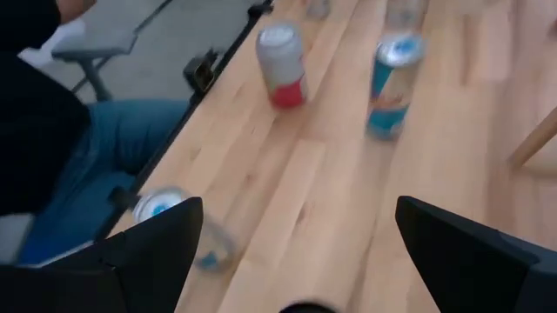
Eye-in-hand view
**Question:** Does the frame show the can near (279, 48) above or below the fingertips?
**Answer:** Above

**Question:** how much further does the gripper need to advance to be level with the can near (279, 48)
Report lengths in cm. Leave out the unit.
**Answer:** 30

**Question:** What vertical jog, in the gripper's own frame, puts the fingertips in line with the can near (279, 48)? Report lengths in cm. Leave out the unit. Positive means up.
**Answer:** 6

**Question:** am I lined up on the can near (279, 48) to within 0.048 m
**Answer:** No

